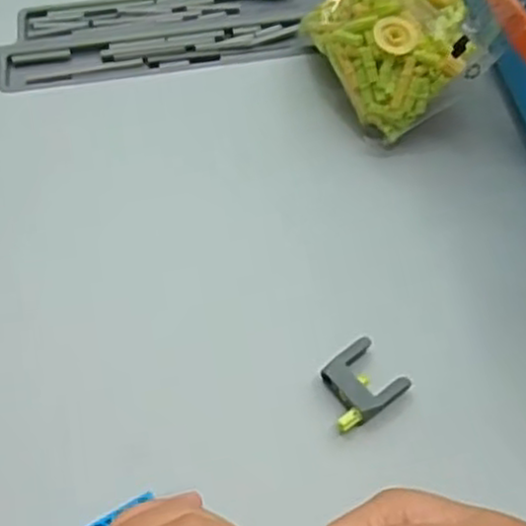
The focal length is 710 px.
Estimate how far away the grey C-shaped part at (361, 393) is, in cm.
32.8
